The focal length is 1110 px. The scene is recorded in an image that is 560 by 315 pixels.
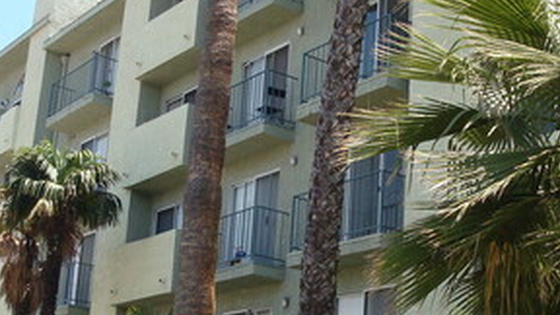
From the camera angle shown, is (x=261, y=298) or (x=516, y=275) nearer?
(x=516, y=275)

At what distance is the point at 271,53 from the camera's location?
77.7 feet

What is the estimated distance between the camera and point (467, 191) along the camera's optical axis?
9.24m

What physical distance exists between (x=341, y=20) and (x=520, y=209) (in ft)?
16.8

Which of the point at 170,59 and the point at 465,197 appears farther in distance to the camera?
the point at 170,59

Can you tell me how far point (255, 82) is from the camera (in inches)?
922

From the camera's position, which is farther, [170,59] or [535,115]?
[170,59]

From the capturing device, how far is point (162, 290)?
23.5 metres

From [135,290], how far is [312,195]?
478 inches

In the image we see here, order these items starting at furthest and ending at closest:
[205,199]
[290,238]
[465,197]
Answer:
[290,238], [205,199], [465,197]

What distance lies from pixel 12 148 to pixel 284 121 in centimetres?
1317

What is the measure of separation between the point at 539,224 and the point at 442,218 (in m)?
0.83

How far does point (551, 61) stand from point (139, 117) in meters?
18.4

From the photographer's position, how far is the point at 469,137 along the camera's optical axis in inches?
398

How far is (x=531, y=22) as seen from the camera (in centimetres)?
969

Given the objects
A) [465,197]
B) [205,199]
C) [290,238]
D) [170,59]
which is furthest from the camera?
[170,59]

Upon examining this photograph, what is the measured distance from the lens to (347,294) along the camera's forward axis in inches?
773

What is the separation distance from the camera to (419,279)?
984 centimetres

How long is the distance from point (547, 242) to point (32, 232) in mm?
17702

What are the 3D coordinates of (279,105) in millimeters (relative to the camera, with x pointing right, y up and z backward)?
(-15, 1045, -22880)

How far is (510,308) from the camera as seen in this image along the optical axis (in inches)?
381

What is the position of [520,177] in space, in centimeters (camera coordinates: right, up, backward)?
(199, -17, -916)

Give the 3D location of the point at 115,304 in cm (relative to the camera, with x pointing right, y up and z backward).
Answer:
(-377, -337, -2561)
